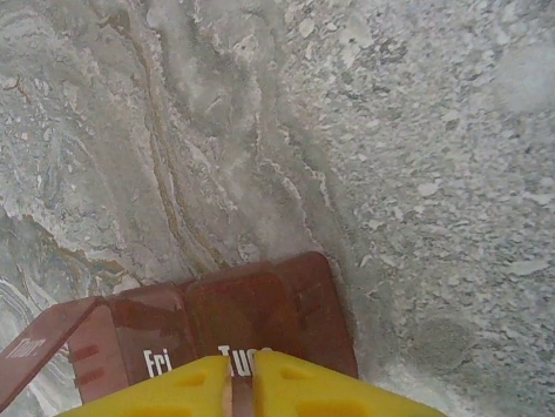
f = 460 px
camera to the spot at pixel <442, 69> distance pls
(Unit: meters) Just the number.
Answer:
0.093
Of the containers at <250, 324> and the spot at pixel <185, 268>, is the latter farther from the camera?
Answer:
yep
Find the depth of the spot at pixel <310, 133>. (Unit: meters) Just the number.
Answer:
0.109
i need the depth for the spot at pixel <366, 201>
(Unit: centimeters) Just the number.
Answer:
10.4
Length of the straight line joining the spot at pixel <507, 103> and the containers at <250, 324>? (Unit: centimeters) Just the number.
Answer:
6.5
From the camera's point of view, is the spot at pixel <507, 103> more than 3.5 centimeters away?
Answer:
yep
